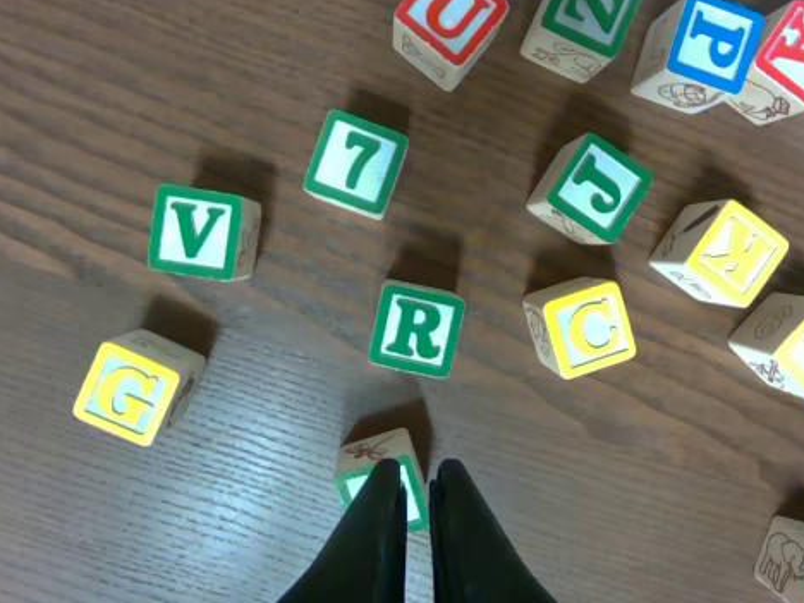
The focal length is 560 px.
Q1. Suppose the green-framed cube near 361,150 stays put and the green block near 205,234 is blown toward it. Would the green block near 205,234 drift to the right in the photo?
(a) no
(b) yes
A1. b

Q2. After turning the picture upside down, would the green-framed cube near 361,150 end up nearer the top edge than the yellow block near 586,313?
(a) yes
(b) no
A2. b

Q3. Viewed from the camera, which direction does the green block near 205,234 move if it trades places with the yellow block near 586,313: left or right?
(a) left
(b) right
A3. b

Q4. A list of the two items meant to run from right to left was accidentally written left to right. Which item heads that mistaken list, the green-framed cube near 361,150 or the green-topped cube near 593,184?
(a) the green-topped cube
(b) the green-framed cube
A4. b

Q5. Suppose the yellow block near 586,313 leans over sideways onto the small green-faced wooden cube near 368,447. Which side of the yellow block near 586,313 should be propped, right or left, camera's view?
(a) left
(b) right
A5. a

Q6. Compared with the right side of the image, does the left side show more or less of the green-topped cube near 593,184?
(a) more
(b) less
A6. b

